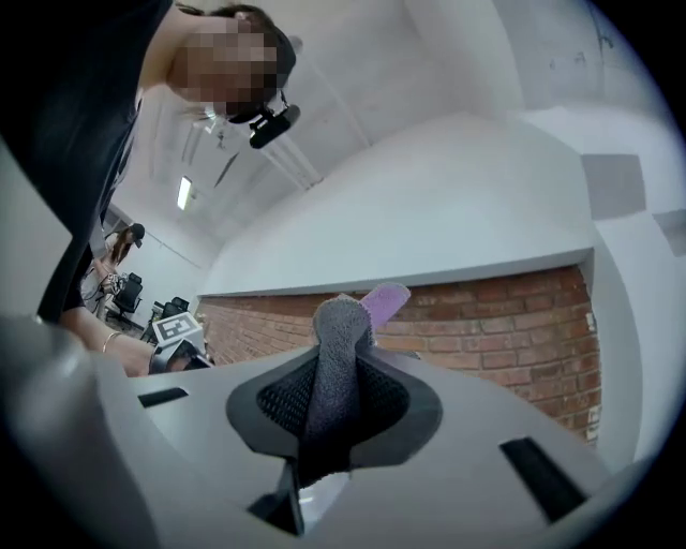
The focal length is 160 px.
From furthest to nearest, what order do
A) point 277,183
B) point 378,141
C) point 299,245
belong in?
point 277,183 > point 378,141 > point 299,245

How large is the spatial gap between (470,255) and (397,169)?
847 mm

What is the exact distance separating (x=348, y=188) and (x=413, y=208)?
2.305ft

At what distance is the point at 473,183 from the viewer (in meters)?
0.583

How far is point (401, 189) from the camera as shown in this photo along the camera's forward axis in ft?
2.847

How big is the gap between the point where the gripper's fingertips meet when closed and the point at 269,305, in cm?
134.6

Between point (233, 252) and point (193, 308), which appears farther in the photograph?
point (193, 308)

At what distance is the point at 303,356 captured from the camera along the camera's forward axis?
0.085m

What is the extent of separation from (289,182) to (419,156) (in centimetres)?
187.2

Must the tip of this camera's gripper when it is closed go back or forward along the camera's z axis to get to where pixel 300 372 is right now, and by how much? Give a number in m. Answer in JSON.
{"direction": "back", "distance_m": 0.031}

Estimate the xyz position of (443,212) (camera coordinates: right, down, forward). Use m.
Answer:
(0.464, -0.244, 0.619)

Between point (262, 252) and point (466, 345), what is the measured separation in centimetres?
182.2

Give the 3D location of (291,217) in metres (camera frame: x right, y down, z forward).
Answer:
(-0.515, -0.561, 1.697)

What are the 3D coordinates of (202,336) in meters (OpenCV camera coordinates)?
(-0.198, 0.099, 0.185)

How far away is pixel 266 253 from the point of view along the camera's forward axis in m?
1.567

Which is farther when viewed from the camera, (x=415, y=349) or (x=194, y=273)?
(x=194, y=273)

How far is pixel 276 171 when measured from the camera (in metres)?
2.086

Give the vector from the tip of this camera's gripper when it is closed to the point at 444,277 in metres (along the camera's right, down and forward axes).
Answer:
(0.401, -0.020, 0.429)

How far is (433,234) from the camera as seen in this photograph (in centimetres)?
60.1

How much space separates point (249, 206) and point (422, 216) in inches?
123.13

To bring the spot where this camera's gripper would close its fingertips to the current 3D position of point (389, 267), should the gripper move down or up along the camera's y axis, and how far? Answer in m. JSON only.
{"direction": "up", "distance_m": 0.056}

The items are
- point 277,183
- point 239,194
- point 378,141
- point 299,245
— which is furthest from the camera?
point 239,194

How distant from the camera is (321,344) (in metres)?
0.093

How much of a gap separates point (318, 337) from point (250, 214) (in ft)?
11.698

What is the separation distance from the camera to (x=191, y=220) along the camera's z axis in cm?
340.9

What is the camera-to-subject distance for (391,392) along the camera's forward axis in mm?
63

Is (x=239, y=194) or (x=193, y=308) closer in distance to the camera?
(x=239, y=194)
